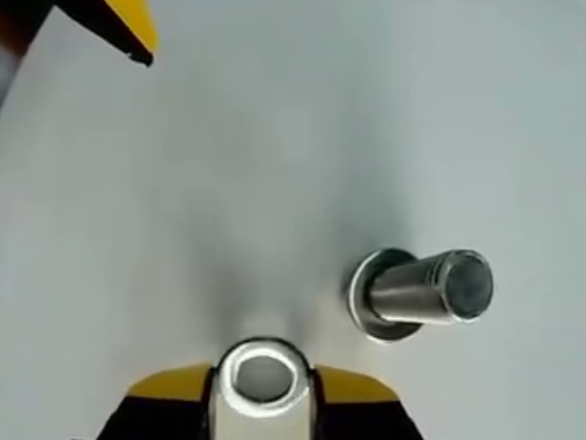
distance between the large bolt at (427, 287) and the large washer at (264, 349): 6.6 cm
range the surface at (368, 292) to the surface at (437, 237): 4.8 cm
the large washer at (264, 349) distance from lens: 12.1 cm
